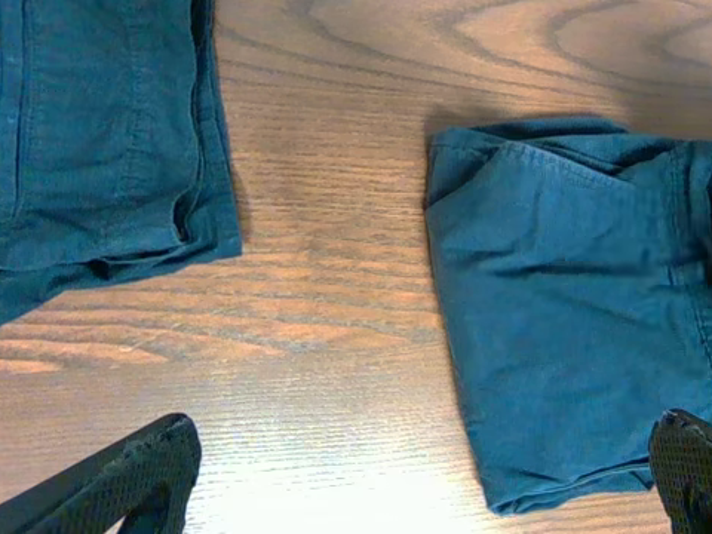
Measure the gap from the fingertips to the navy shorts seen at column 586, row 297. Measure in inches. No need to be exact. -> 10 inches
